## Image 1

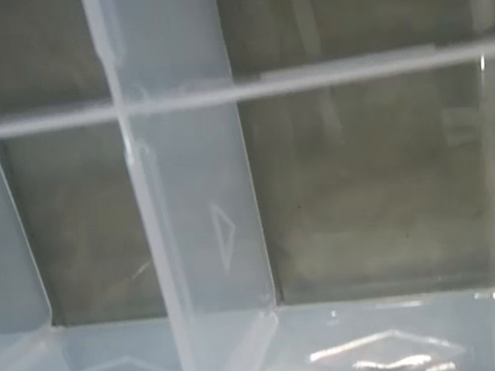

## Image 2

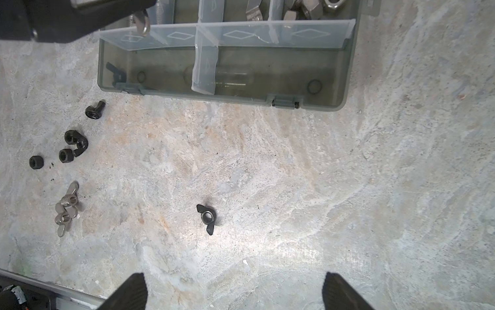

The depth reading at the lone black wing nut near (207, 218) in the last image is 29.4 cm.
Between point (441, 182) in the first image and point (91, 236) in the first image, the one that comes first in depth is point (441, 182) in the first image.
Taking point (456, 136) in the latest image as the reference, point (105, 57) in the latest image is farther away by 6.0 cm.
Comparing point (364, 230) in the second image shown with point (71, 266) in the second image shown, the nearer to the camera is point (364, 230) in the second image shown.
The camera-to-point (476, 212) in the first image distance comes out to 13.2 cm.
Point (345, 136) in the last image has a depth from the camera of 24.9 cm.
